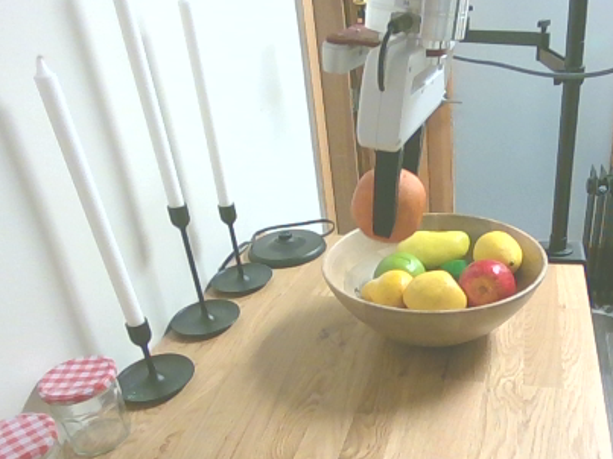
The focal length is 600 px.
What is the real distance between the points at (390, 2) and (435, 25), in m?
0.04
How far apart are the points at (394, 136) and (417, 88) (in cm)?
6.1
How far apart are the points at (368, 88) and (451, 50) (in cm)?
18.0
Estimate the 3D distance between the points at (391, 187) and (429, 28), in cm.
13.6
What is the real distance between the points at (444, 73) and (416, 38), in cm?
13.1
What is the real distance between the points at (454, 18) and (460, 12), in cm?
0.8
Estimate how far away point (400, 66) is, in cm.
44.9
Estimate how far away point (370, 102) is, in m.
0.46
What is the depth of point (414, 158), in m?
0.61
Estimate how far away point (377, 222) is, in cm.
57.4
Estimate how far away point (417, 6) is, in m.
0.47
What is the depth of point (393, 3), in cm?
47.6
